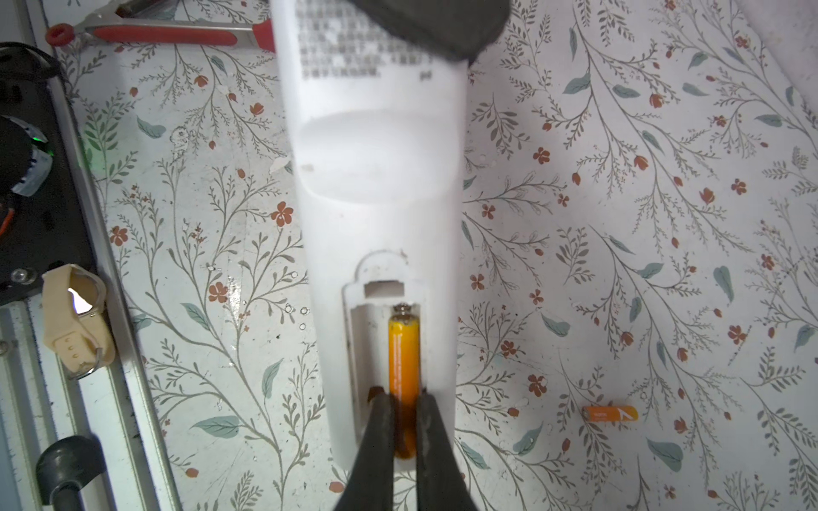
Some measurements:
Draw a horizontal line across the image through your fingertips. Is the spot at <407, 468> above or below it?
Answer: Below
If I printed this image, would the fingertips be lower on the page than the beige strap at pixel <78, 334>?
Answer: Yep
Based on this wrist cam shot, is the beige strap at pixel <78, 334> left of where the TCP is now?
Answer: Yep
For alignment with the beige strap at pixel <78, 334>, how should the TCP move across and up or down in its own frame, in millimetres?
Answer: Left 216 millimeters / down 47 millimeters
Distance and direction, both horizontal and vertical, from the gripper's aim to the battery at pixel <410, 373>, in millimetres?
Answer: Right 2 millimeters / up 16 millimeters
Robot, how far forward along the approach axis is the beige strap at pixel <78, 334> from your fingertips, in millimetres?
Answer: 86 millimeters
